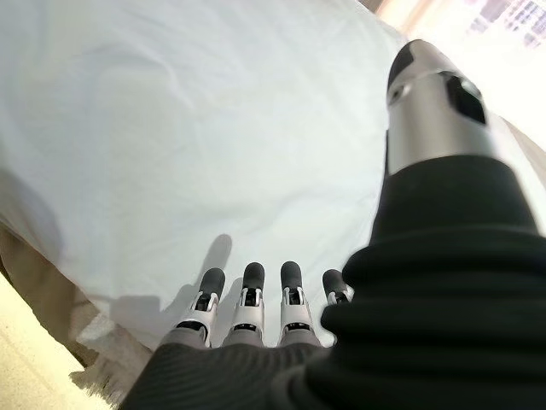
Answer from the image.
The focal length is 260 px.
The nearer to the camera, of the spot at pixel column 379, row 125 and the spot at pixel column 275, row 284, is the spot at pixel column 275, row 284.
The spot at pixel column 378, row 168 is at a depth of 32 centimetres.
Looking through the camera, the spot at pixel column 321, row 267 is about 25 centimetres away.
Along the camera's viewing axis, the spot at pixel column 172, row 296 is 25 centimetres out.
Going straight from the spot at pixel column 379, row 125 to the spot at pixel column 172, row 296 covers 34 centimetres.
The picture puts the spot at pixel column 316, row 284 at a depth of 25 centimetres.
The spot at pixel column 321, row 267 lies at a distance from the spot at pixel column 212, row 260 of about 10 centimetres.
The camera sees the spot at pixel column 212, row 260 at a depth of 24 centimetres.
